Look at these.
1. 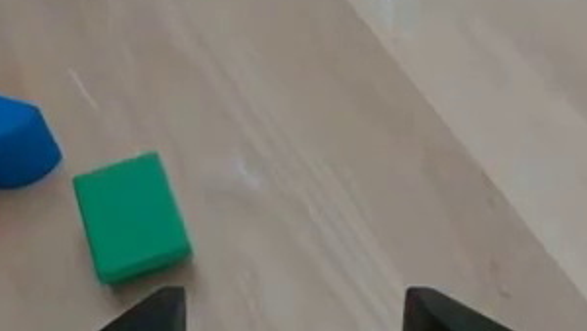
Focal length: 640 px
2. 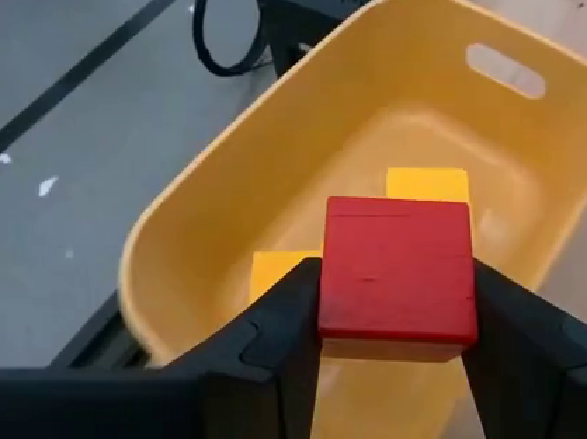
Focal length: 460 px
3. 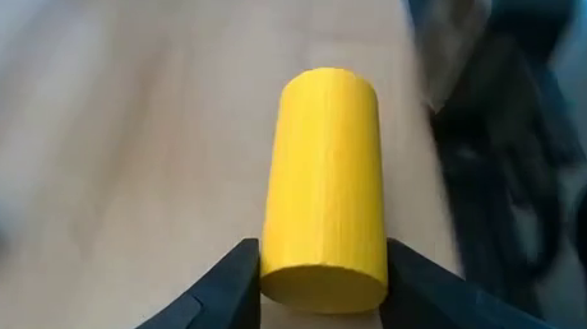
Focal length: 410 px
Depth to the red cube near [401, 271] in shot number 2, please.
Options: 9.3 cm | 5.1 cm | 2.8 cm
9.3 cm
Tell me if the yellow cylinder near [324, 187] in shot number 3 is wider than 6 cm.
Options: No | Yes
No
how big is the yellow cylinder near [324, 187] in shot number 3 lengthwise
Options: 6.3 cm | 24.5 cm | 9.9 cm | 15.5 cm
6.3 cm
